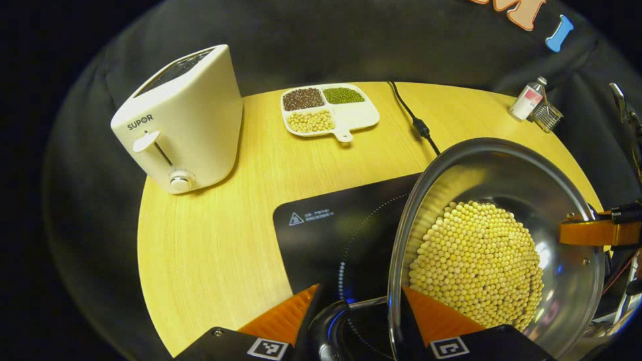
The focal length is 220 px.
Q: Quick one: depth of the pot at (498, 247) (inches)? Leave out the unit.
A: 6
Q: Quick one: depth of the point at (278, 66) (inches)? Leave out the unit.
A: 14
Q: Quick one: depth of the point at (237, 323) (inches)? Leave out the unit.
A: 6
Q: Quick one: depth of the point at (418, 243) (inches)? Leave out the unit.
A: 6
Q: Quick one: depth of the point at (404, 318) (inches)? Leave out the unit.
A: 3
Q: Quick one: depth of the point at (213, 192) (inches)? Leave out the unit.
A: 10
